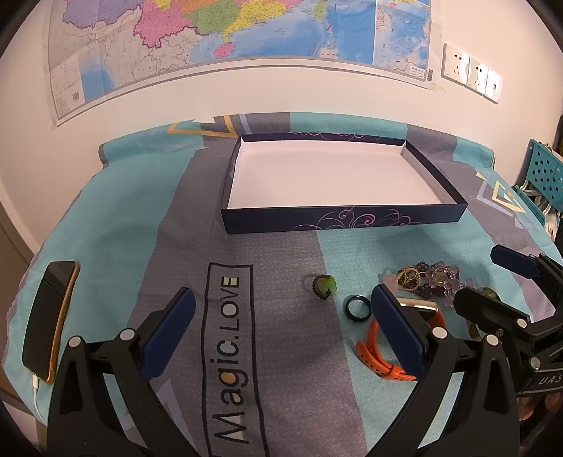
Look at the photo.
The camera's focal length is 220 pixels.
(1) Which of the spot at (292, 108) and the shallow dark blue box at (345, 219) is the camera farther from?
Solution: the spot at (292, 108)
(2) Which of the orange wristband at (373, 347) and the spot at (407, 337) is the camera farther from?
Solution: the orange wristband at (373, 347)
(3) Which of the spot at (371, 269) and the spot at (323, 97) is the camera farther from?
Solution: the spot at (323, 97)
(4) Which of the spot at (343, 116) and the spot at (209, 192) is the camera farther from?
Solution: the spot at (343, 116)
(5) Estimate the camera's range to the spot at (338, 173).
Solution: 28.9 cm
